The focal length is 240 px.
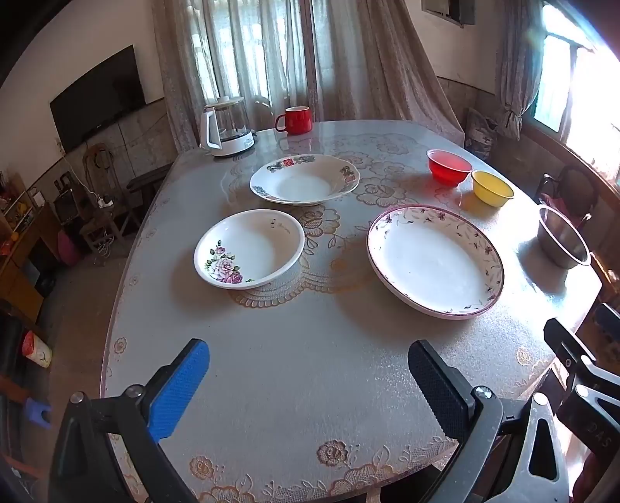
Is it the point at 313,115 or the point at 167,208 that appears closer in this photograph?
the point at 167,208

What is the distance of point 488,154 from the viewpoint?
184.3 cm

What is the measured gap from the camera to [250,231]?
34.9cm

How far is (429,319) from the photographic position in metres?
0.238

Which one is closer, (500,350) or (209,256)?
(500,350)

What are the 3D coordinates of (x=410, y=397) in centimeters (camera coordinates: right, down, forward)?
(9.8, 12.1, 18.7)

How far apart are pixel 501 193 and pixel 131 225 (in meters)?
2.541

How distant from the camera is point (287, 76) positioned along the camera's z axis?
1.364 m

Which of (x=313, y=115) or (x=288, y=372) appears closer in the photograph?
(x=288, y=372)

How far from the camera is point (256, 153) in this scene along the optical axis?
59.2 cm

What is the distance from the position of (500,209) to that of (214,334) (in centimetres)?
57.5

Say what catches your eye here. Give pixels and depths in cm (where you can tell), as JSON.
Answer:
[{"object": "yellow bowl", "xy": [492, 189]}, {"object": "lace-patterned tablecloth", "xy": [310, 348]}, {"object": "red bowl", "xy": [448, 166]}, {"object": "steel bowl", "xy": [564, 237]}, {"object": "large purple-rimmed plate", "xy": [435, 260], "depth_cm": 28.8}, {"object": "small rose-printed dish", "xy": [250, 248], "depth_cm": 32.8}]

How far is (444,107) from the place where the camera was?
58.26 inches

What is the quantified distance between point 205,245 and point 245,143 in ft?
1.396

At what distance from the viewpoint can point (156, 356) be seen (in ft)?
0.748

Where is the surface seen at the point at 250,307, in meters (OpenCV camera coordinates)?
(-0.066, 0.043, 0.267)

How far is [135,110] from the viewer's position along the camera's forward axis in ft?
3.968

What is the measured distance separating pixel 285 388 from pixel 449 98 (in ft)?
9.684
